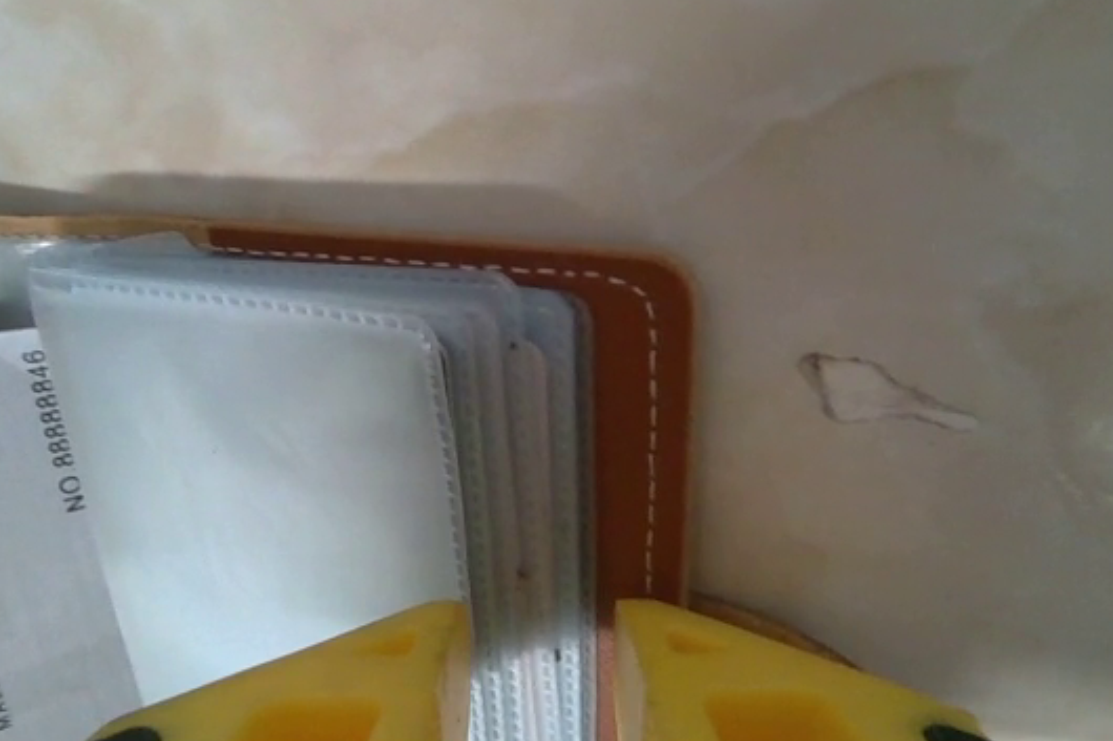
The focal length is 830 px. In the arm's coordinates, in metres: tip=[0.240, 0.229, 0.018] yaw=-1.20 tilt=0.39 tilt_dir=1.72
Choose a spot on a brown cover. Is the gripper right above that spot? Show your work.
Brown cover: pixel (637, 299)
Where the gripper would land: (545, 635)
Offset right in the picture: about 0.007 m
Offset up in the picture: about 0.039 m
Picture right, in the arm's axes = (cos(yaw), sin(yaw)) = (cos(-1.20), sin(-1.20)) = (0.362, -0.932)
Picture up, in the arm's axes = (-sin(yaw), cos(yaw)) = (0.932, 0.362)
Move = offset right * picture right + offset up * picture up = 0.007 * (0.362, -0.932) + 0.039 * (0.932, 0.362) = (0.039, 0.008) m
Target = tip + move = (0.240, 0.229) + (0.039, 0.008) = (0.279, 0.237) m
Length of the move = sqrt(0.039^2 + 0.008^2) = 0.040 m
Lined up (within 0.02 m)? 0.040 >= 0.02, so no
